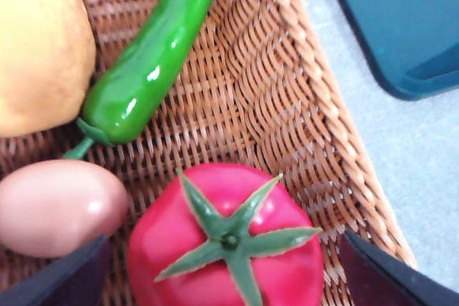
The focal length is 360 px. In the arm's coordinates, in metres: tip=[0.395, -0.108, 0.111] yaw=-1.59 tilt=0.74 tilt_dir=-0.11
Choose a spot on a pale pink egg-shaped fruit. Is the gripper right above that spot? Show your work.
Pale pink egg-shaped fruit: pixel (51, 205)
Going straight down, the gripper lands at: (228, 244)
Error right in the image: about -0.073 m
Error up in the image: about 0.021 m
Image right, in the arm's axes = (cos(yaw), sin(yaw)) = (cos(-1.59), sin(-1.59)) = (-0.019, -1.000)
Image up, in the arm's axes = (-sin(yaw), cos(yaw)) = (1.000, -0.019)
Move = error right * image right + error up * image up = -0.073 * (-0.019, -1.000) + 0.021 * (1.000, -0.019) = (0.022, 0.073) m
Goal = tip + move = (0.395, -0.108) + (0.022, 0.073) = (0.417, -0.035) m
Distance to move = sqrt(0.022^2 + 0.073^2) = 0.076 m
Lined up (within 0.02 m)? 0.076 >= 0.02, so no
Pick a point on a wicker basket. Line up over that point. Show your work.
Wicker basket: pixel (254, 100)
Going straight down, the gripper lands at: (228, 244)
Error right in the image: about 0.020 m
Error up in the image: about 0.089 m
Image right, in the arm's axes = (cos(yaw), sin(yaw)) = (cos(-1.59), sin(-1.59)) = (-0.019, -1.000)
Image up, in the arm's axes = (-sin(yaw), cos(yaw)) = (1.000, -0.019)
Move = error right * image right + error up * image up = 0.020 * (-0.019, -1.000) + 0.089 * (1.000, -0.019) = (0.089, -0.022) m
Goal = tip + move = (0.395, -0.108) + (0.089, -0.022) = (0.484, -0.130) m
Distance to move = sqrt(0.089^2 + (-0.022)^2) = 0.092 m
Lined up before the move (within 0.02 m)? 0.092 >= 0.02, so no
